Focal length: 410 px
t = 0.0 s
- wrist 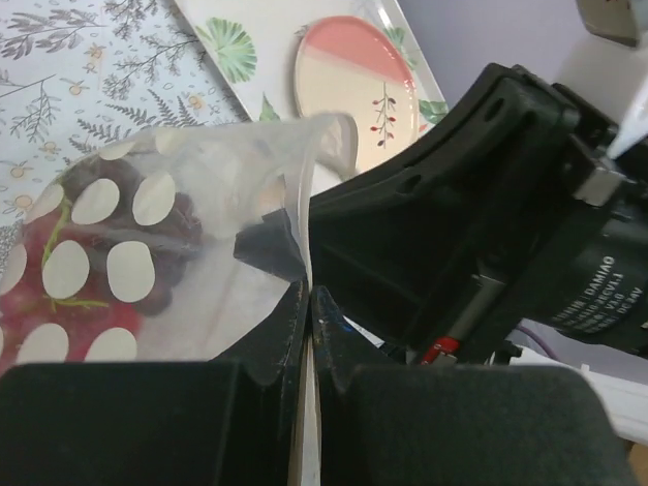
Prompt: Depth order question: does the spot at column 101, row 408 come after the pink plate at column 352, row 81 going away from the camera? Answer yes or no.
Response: no

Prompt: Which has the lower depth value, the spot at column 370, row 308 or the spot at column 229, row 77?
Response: spot at column 370, row 308

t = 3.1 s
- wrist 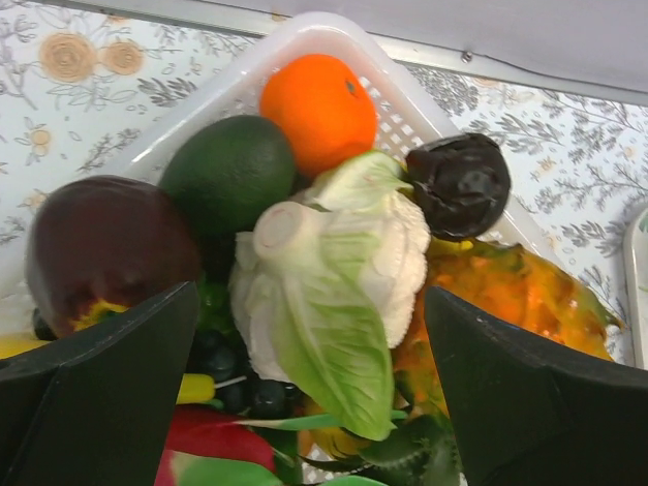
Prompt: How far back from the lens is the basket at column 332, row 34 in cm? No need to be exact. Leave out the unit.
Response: 24

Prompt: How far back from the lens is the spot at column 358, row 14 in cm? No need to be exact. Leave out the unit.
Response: 35

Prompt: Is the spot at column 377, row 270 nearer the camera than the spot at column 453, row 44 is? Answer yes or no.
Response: yes

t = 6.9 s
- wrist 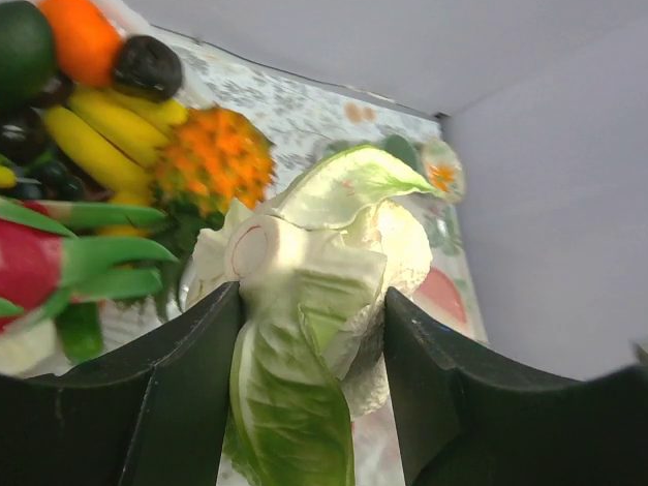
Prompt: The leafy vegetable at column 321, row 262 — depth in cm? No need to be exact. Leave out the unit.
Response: 13

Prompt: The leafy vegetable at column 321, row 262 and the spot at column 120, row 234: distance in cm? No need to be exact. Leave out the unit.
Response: 23

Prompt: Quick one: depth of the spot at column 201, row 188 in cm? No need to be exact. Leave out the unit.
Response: 31

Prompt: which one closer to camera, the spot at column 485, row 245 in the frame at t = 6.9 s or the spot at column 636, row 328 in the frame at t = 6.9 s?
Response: spot at column 636, row 328 in the frame at t = 6.9 s

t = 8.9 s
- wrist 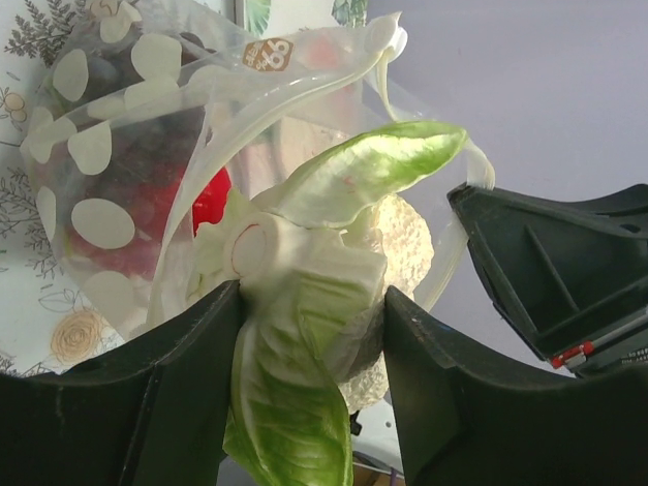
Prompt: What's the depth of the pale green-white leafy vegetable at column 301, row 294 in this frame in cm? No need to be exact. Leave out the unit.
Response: 13

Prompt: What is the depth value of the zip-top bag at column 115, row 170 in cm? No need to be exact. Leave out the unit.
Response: 20

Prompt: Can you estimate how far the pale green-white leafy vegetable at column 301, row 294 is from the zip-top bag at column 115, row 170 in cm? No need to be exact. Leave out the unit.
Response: 13

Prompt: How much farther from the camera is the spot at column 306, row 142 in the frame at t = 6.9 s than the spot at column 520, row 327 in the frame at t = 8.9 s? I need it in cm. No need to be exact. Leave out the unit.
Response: 42

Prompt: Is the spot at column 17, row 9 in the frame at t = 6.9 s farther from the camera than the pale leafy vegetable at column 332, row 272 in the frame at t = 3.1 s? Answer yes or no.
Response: yes

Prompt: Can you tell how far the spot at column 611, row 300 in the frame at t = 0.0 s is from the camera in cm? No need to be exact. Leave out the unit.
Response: 13

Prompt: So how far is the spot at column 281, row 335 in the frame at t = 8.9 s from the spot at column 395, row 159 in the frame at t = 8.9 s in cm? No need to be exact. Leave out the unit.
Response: 7

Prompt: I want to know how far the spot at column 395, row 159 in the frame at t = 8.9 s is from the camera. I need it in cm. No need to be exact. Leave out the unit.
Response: 15

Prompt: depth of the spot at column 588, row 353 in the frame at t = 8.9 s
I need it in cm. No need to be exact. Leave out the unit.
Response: 19

